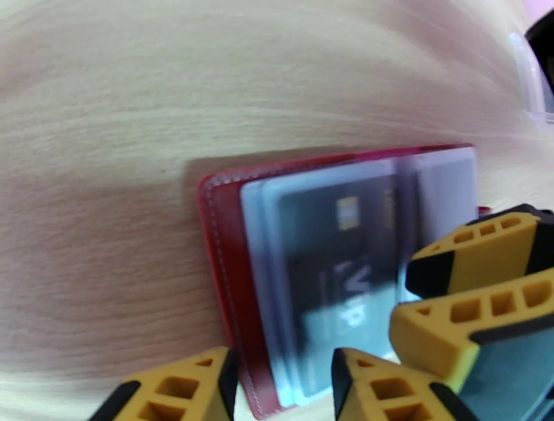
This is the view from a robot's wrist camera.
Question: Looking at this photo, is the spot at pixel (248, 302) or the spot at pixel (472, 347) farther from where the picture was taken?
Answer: The spot at pixel (248, 302)

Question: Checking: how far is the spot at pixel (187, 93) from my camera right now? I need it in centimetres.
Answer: ~8.0 cm

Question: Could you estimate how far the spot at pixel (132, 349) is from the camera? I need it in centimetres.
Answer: ~8.3 cm

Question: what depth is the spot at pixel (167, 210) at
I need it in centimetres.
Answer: ~8.3 cm

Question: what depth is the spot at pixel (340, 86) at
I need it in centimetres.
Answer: ~10.3 cm

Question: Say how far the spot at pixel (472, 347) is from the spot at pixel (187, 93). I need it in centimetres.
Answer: ~10.6 cm

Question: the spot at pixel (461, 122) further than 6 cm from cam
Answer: Yes

